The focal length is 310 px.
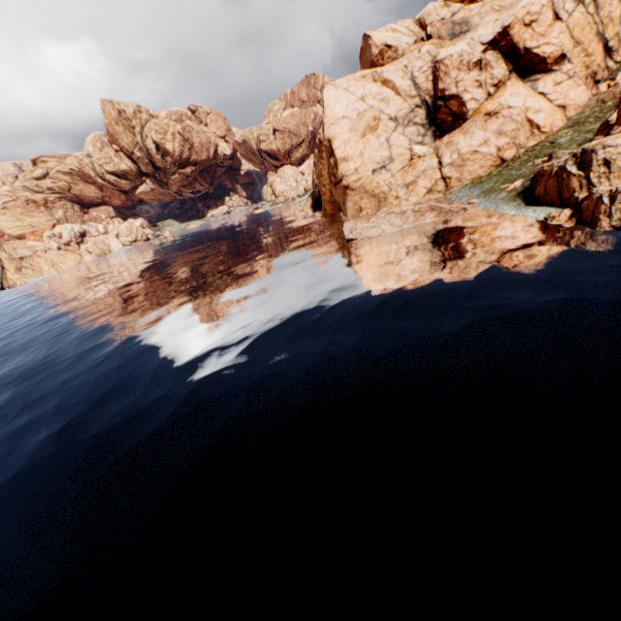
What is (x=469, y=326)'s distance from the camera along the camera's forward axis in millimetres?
14406

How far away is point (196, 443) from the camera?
12297 millimetres

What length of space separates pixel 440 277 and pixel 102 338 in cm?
2839

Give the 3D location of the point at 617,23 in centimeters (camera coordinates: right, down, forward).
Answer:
(4166, -3890, 4212)

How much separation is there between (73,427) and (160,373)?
15.5 feet

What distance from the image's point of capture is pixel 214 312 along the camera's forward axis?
2555 centimetres

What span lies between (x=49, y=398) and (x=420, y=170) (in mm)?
48850

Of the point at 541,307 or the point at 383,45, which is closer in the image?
the point at 541,307

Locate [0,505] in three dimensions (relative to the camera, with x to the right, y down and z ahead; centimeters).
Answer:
(-1222, 767, 1224)

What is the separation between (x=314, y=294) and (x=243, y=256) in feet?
75.8

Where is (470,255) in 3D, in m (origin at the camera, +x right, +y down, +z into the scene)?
(11.20, -3.85, 21.78)

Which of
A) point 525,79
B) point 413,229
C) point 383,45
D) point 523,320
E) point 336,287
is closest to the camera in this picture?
point 523,320

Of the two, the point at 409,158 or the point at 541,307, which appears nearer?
the point at 541,307

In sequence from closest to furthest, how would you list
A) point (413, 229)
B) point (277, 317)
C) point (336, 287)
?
point (277, 317)
point (336, 287)
point (413, 229)

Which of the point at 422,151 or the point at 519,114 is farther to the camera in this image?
the point at 422,151

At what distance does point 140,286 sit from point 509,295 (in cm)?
4430

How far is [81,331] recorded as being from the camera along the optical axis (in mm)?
31422

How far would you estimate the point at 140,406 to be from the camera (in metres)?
15.9

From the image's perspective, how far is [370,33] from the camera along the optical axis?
188 feet

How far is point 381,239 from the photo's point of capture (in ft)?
105

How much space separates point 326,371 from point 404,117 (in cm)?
5164

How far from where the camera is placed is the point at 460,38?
4925cm

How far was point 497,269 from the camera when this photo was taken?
18.8 meters
